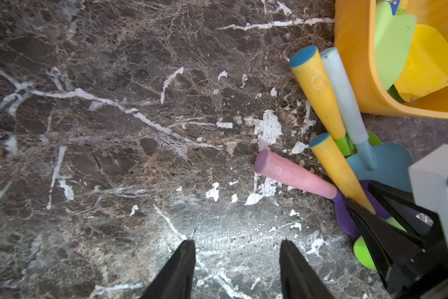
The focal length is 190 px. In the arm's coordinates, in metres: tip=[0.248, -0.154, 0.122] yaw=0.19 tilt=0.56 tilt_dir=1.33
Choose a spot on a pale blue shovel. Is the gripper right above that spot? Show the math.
Pale blue shovel: pixel (380, 163)
Going straight down, the gripper lands at: (210, 197)
Offset right in the picture ≈ 0.194 m
Offset up in the picture ≈ 0.033 m
Picture right, in the arm's axes = (cos(yaw), sin(yaw)) = (cos(0.19), sin(0.19)) = (0.982, 0.189)
Picture up, in the arm's axes = (-sin(yaw), cos(yaw)) = (-0.189, 0.982)
Move = offset right * picture right + offset up * picture up = 0.194 * (0.982, 0.189) + 0.033 * (-0.189, 0.982) = (0.184, 0.069) m
Target = tip + move = (0.248, -0.154) + (0.184, 0.069) = (0.432, -0.085) m
Distance to move = sqrt(0.184^2 + 0.069^2) = 0.197 m
Lined up (within 0.02 m)? 0.197 >= 0.02, so no
